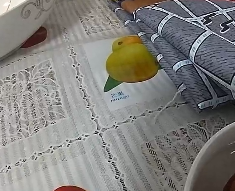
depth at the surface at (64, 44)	25.2 cm.
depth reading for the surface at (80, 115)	18.3 cm.
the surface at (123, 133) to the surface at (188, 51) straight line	8.4 cm.
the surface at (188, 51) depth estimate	17.0 cm.
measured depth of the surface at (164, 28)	19.1 cm.
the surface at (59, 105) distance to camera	19.1 cm.
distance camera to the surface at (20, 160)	15.9 cm.
